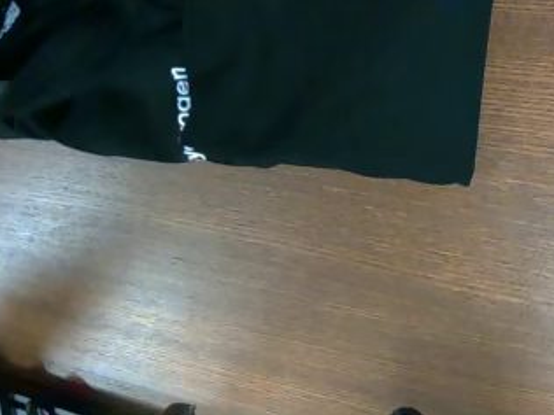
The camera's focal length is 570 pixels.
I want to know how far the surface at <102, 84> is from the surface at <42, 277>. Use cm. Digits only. 16.3
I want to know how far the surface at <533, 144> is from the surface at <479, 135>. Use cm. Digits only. 2.5
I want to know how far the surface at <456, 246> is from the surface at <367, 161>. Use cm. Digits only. 6.4
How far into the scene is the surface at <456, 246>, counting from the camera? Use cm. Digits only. 29.2
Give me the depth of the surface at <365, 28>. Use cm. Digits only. 27.3
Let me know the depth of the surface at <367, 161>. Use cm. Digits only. 29.3
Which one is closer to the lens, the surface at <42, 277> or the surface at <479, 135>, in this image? surface at <479, 135>
